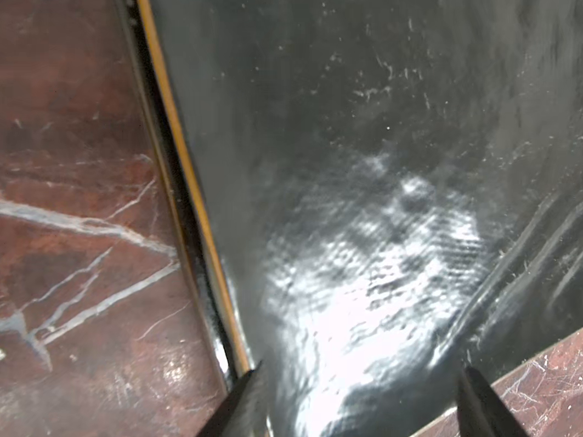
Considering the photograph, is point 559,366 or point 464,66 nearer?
point 464,66

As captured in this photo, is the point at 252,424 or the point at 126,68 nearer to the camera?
the point at 252,424

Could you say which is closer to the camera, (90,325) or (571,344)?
(90,325)

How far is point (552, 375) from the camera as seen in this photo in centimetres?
27.0

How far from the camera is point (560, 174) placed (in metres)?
0.152

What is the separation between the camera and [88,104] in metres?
0.133

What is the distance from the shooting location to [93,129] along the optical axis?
136mm

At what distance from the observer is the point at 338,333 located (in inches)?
5.38

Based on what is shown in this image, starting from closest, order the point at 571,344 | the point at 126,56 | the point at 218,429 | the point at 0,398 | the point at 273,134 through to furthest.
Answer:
the point at 218,429, the point at 273,134, the point at 126,56, the point at 0,398, the point at 571,344

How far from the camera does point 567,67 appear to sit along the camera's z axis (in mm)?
135

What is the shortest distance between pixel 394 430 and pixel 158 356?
0.331 feet

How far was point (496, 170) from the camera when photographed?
140mm

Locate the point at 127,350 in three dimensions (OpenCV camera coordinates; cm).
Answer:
(-6.1, 4.6, 16.4)

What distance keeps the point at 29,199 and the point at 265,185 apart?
0.261 ft

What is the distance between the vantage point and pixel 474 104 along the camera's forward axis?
128 millimetres

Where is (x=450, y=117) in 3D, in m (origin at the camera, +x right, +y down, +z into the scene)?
(0.059, -0.035, 0.126)

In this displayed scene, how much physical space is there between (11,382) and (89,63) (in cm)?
10.7

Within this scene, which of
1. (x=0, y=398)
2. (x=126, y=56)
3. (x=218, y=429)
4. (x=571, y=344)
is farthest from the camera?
(x=571, y=344)

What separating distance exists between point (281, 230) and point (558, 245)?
142 millimetres

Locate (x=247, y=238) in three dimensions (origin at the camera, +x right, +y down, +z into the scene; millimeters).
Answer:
(-12, 5, 116)

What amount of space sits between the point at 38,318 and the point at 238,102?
0.104m

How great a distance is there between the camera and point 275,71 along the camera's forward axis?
105mm
